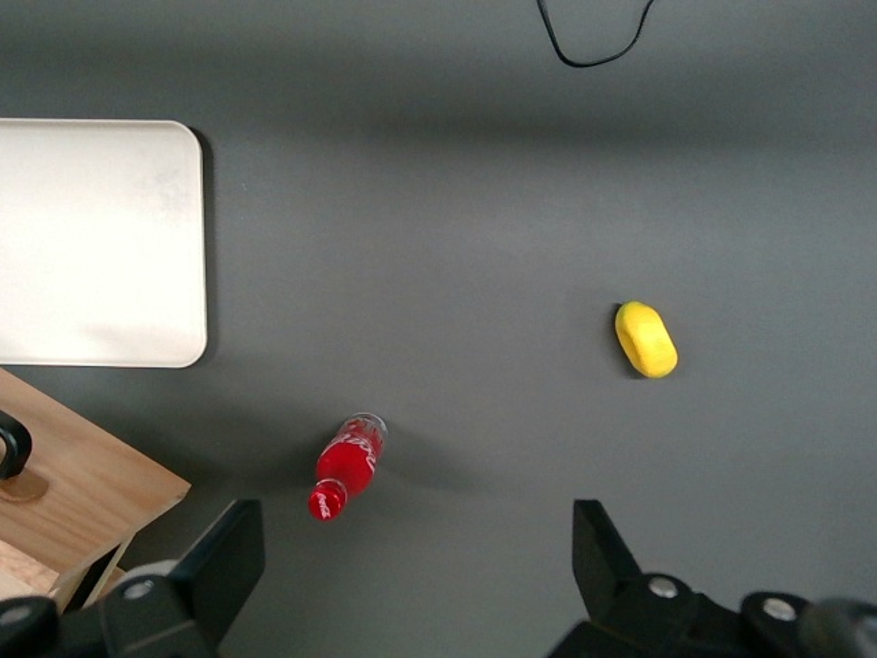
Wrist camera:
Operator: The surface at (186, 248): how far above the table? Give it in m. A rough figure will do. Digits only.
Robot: 0.00
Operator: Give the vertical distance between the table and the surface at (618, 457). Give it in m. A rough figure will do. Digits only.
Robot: 0.00
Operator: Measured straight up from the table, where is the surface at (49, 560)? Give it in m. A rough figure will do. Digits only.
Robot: 0.31
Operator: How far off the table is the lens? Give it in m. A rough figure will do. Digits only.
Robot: 0.59
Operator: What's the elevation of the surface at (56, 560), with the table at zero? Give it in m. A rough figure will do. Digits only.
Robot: 0.30
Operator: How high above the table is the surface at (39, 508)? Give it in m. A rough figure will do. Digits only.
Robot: 0.28
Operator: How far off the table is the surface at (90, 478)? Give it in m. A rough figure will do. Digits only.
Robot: 0.23
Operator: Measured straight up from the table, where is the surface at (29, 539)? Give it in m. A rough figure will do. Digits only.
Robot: 0.30
